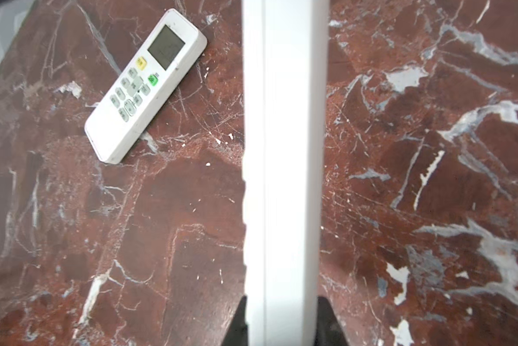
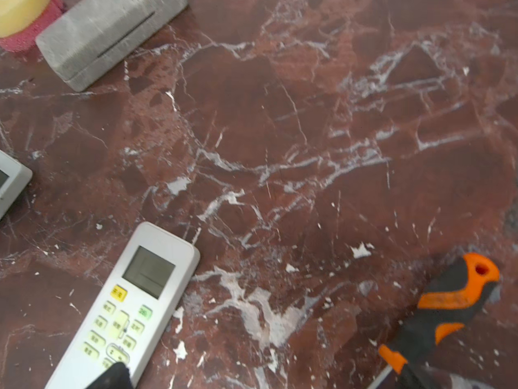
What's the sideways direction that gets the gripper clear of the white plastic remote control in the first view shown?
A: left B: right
B
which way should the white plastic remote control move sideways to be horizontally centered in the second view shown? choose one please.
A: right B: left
A
